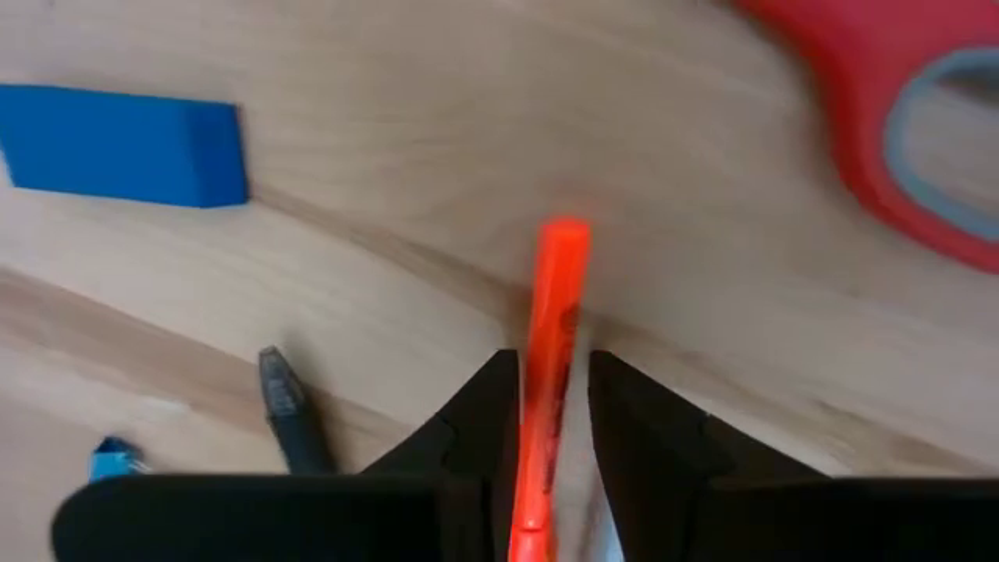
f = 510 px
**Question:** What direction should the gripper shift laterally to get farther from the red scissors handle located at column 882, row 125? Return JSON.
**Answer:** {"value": "left"}

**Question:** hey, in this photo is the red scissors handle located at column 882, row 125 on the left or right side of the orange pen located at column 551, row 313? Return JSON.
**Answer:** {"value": "right"}

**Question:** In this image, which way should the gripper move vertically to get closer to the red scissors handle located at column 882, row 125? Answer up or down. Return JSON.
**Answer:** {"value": "up"}

